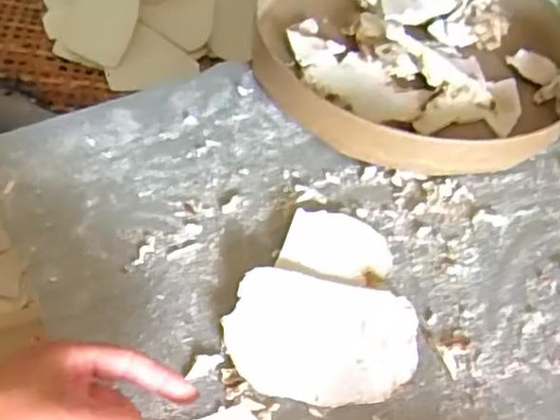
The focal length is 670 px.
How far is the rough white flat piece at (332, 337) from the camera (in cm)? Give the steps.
Opposite edges: (221, 322), (417, 362)
True size ≈ 13.7 cm
Apparent size = √((417 − 221)² + (362 − 322)²) = 200 px
Depth = focal length × true size ÷ apparent size = 670 × 13.7 ÷ 200 = 45.9 cm
